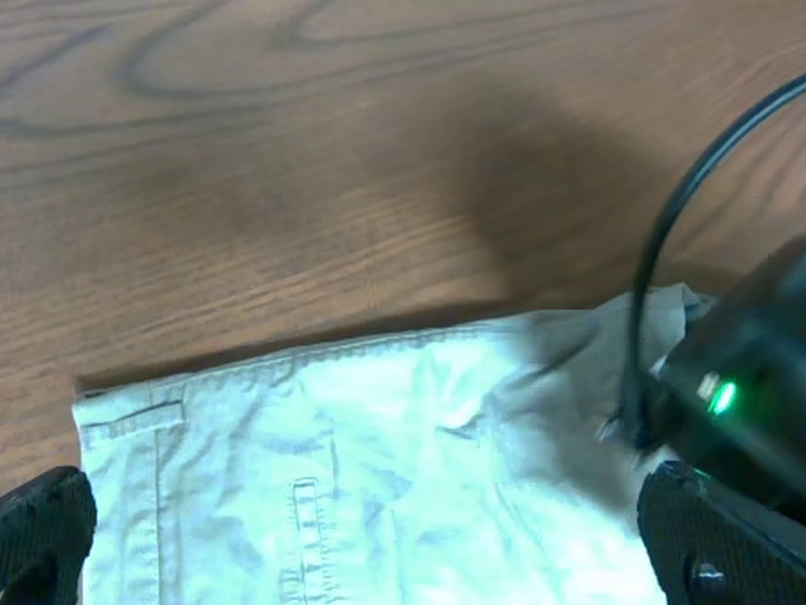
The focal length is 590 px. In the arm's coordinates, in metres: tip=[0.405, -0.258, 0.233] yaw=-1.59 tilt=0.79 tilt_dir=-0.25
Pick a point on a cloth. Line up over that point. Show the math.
Cloth: at (375, 474)
Going straight down, the gripper lands at: (269, 482)
Gap right in the picture ≈ 0.056 m
Gap up in the picture ≈ 0.004 m
Picture right, in the arm's axes = (cos(yaw), sin(yaw)) = (cos(-1.59), sin(-1.59)) = (-0.019, -1.000)
Picture up, in the arm's axes = (-sin(yaw), cos(yaw)) = (1.000, -0.019)
Move = gap right × picture right + gap up × picture up = 0.056 × (-0.019, -1.000) + 0.004 × (1.000, -0.019) = (0.003, -0.056) m
Target = tip + move = (0.405, -0.258) + (0.003, -0.056) = (0.408, -0.314) m
Distance to move = √(0.003² + (-0.056)²) = 0.056 m
Lined up before the move (within 0.02 m)? 0.056 ≥ 0.02, so no
